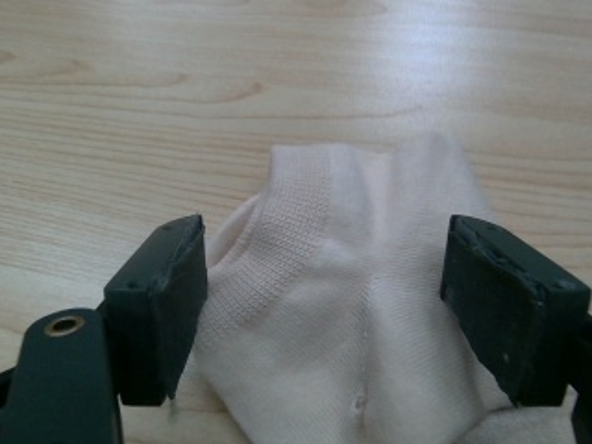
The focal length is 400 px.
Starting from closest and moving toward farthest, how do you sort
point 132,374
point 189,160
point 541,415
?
point 132,374, point 541,415, point 189,160

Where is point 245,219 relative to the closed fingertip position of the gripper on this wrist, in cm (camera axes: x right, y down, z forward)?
(-2.3, -0.7, 0.4)

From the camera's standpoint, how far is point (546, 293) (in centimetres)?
6.4

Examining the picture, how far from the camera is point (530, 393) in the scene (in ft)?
0.225

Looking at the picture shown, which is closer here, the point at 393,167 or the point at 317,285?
the point at 317,285

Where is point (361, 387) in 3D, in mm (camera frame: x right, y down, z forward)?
(14, 36, 88)

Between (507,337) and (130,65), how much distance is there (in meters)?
0.178

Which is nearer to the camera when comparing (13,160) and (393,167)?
(393,167)

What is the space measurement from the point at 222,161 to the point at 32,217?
2.72 inches

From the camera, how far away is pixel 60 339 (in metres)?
0.060

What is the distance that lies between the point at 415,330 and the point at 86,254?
10.6 centimetres

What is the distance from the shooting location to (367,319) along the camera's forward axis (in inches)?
3.55

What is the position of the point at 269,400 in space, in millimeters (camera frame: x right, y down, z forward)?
(-6, 39, 87)

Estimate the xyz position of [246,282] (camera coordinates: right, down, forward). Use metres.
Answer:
(-0.011, 0.013, 0.090)

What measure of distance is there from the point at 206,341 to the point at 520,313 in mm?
63

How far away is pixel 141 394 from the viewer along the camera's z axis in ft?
0.223

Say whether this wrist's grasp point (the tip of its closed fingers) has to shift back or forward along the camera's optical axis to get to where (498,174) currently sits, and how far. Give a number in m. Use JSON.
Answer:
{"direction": "forward", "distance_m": 0.031}

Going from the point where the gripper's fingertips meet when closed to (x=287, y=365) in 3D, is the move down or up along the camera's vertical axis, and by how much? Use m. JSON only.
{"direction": "down", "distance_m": 0.025}

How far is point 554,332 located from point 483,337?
0.051 feet

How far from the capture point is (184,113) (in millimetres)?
162

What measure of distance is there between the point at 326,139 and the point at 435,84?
5.5 cm

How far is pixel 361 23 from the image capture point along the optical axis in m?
0.188

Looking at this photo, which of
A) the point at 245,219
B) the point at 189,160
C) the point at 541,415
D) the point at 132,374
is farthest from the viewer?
the point at 189,160

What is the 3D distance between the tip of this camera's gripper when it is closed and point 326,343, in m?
0.031

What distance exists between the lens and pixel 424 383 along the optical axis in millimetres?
84

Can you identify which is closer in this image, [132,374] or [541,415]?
[132,374]

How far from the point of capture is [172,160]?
15.0 cm
